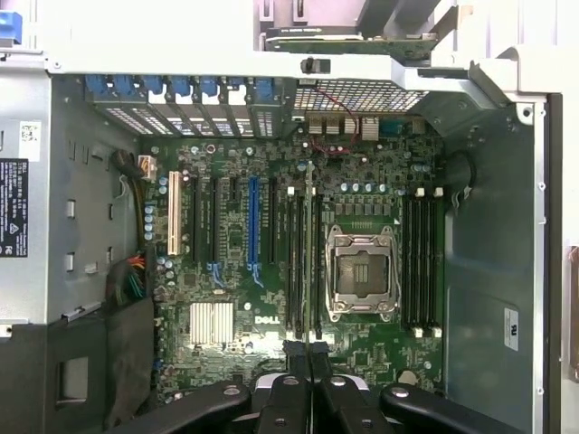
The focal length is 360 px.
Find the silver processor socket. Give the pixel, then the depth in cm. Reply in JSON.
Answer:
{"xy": [362, 272], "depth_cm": 38.0}

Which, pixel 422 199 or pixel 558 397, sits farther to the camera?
pixel 422 199

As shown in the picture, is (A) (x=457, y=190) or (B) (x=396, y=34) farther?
(B) (x=396, y=34)

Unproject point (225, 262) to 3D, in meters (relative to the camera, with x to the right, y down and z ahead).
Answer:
(-0.067, 0.044, 0.377)

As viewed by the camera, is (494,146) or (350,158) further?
(350,158)

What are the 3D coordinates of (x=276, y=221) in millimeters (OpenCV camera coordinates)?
(-13, 1, 379)

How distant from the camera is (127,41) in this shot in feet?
1.295

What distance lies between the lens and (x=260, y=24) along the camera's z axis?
38.0cm

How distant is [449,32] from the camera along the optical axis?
29.9cm

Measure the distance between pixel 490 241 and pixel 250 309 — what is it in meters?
0.239

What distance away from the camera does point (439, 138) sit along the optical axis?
1.276 feet

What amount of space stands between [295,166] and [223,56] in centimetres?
16.7

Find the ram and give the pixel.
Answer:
[309, 254]

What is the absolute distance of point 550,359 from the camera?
0.775 feet

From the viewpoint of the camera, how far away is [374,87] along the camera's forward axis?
286 mm

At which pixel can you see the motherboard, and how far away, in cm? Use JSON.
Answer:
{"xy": [227, 272], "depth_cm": 37.7}

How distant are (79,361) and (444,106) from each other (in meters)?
0.341

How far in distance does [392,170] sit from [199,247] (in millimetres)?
222

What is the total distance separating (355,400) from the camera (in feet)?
0.313

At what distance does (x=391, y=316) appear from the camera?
0.382 metres
